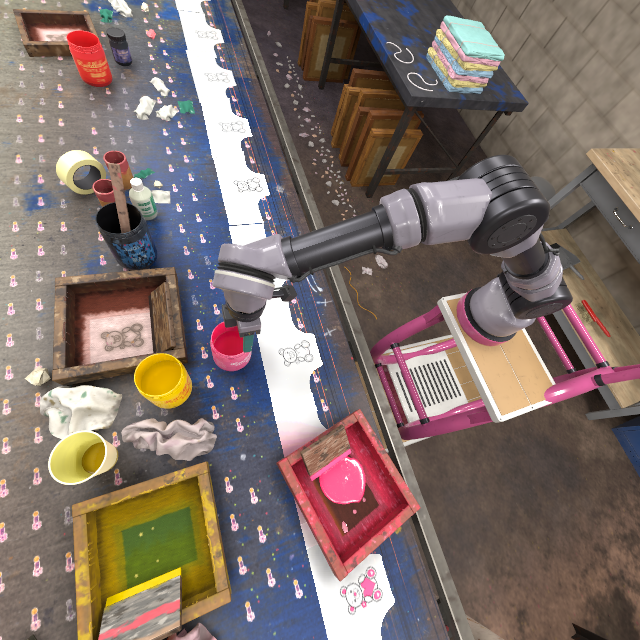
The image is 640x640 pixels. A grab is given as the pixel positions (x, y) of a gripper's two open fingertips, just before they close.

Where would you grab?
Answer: [[97, 431], [100, 472]]

